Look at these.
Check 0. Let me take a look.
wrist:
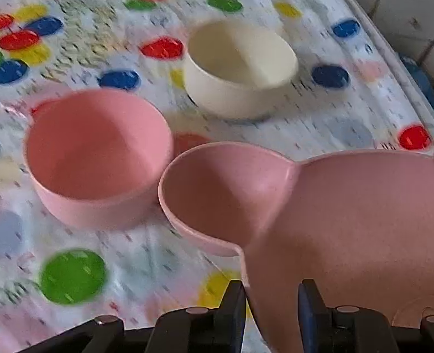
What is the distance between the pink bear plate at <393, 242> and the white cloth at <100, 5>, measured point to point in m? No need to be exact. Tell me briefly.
Looks like 0.46 metres.
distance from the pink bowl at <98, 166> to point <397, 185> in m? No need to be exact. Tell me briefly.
roughly 0.24 metres
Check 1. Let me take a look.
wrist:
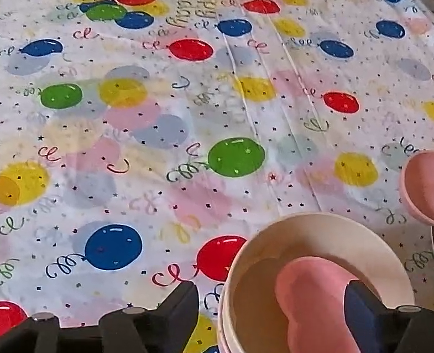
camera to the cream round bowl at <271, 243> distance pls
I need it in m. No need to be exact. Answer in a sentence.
That's 0.24 metres.
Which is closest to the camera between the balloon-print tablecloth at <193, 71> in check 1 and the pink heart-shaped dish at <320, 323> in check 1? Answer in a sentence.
It's the pink heart-shaped dish.
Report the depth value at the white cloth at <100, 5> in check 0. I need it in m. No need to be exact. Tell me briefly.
0.49 metres or so.
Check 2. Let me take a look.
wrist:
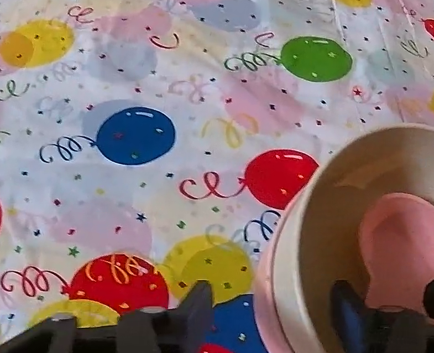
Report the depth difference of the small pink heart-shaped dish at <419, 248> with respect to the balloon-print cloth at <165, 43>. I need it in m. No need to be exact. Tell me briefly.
-0.11 metres.
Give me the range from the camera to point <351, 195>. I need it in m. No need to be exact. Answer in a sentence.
I'd estimate 0.16 metres.
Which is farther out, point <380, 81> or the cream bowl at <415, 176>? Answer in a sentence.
Point <380, 81> is deeper.
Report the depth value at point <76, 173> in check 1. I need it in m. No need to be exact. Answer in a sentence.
The camera is 0.35 metres from point <76, 173> in check 1.
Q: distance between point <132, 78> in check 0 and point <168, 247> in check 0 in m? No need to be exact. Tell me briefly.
Around 0.19 metres.
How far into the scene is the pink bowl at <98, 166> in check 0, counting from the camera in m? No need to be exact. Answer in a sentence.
I'd estimate 0.35 metres.
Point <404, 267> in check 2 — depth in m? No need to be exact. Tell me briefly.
Somewhere near 0.16 metres.
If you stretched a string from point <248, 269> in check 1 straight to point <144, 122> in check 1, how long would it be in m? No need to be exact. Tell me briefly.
Roughly 0.21 metres in a straight line.
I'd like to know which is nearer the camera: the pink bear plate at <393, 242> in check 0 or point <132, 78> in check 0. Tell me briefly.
the pink bear plate at <393, 242> in check 0
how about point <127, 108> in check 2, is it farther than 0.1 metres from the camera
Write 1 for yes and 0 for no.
1
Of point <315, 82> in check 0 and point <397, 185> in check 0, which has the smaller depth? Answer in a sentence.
The closer one is point <397, 185> in check 0.
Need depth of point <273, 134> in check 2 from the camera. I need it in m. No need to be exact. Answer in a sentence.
It's about 0.25 metres away.
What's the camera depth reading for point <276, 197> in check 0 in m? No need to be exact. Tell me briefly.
0.19 metres or so.
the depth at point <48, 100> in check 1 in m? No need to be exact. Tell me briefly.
Around 0.40 metres.
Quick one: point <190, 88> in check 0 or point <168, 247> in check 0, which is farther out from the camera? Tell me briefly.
Probably point <190, 88> in check 0.
